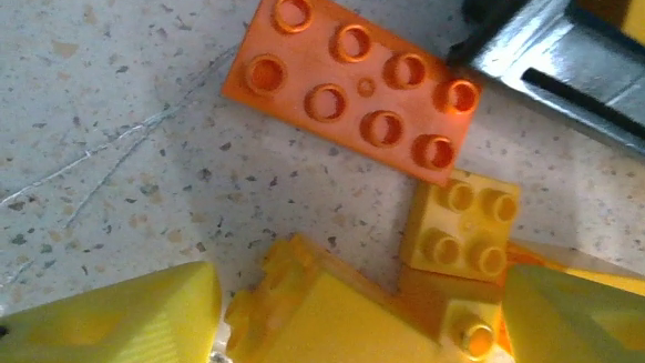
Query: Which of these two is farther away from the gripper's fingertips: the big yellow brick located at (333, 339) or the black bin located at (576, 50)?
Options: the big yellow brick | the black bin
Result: the black bin
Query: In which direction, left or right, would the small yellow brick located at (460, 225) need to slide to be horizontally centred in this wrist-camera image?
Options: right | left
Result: left
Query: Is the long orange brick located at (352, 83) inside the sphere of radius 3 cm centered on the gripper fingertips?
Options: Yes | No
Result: No
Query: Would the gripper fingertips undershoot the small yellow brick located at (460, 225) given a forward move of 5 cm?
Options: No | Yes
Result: No
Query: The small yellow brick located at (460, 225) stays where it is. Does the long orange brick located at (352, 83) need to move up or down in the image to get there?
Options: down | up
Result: down
